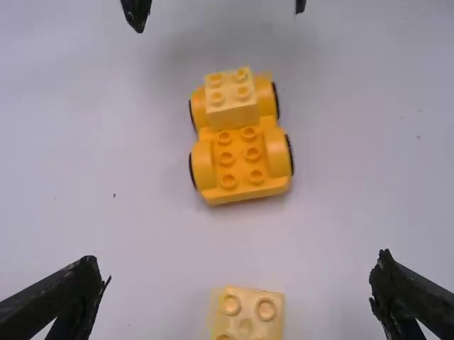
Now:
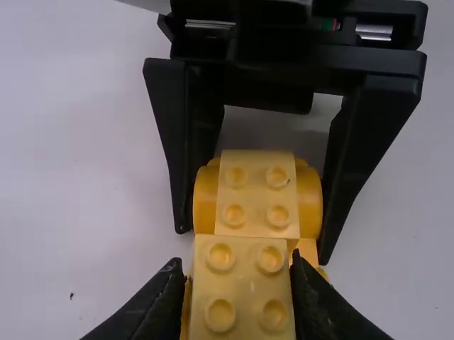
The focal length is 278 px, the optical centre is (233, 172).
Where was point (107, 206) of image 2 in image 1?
[128, 142]
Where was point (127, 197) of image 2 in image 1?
[141, 134]
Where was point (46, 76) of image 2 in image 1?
[62, 74]
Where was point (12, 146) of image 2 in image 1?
[50, 122]
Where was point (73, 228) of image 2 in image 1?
[107, 160]
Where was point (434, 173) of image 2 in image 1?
[353, 75]
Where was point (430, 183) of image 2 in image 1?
[351, 81]
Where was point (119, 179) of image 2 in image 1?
[133, 125]
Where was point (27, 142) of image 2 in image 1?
[60, 118]
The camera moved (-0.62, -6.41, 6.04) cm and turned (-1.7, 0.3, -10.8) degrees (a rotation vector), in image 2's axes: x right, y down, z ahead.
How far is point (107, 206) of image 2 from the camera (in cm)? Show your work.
Same point in image 1: (128, 142)
Lens distortion: small
With the camera's turn undone = (128, 142) rotated by (1.7, -0.3, 10.8) degrees = (134, 114)
Parallax in y = 114 − 206 = -92 px
Pixels from centre = 114 − 172 = -58 px
Depth = (focal length × move down − pixels from centre × move ahead) ÷ parallax = (278 × (-6.41) − (-58) × 6.04) ÷ (-92) = (-1781.98 − (-350.32)) ÷ (-92) = -1431.66 ÷ (-92) = 15.6 cm
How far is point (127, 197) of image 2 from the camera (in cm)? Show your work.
Same point in image 1: (141, 134)
Lens distortion: small
With the camera's turn undone = (141, 134) rotated by (1.7, -0.3, 10.8) degrees = (148, 109)
Parallax in y = 109 − 197 = -88 px
Pixels from centre = 109 − 172 = -63 px
Depth = (focal length × move down − pixels from centre × move ahead) ÷ parallax = (278 × (-6.41) − (-63) × 6.04) ÷ (-88) = (-1781.98 − (-380.52)) ÷ (-88) = -1401.46 ÷ (-88) = 15.9 cm
